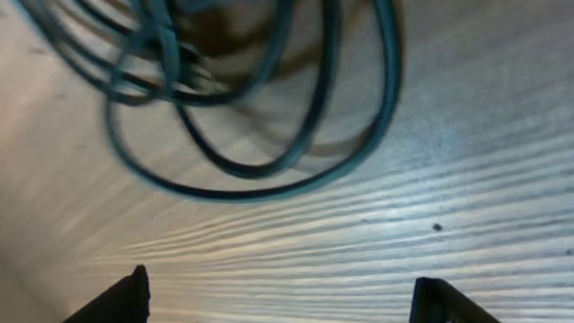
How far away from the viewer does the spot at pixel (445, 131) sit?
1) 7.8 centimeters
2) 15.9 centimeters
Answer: 2) 15.9 centimeters
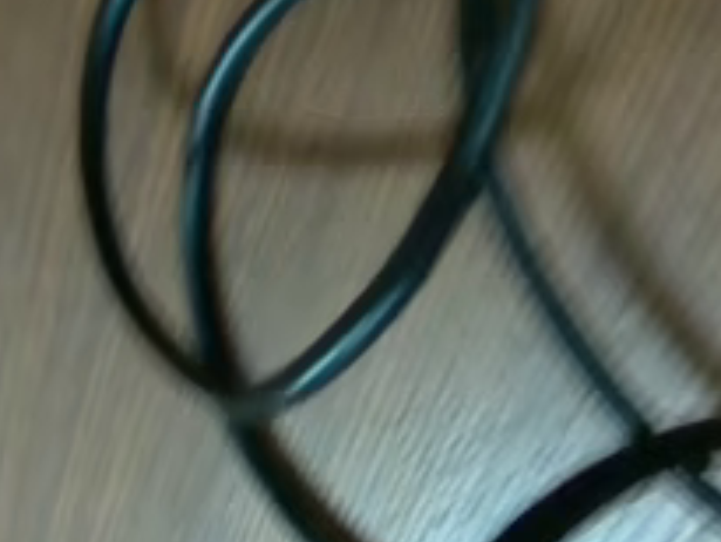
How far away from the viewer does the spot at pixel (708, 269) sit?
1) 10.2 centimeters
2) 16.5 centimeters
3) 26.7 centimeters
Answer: 2) 16.5 centimeters
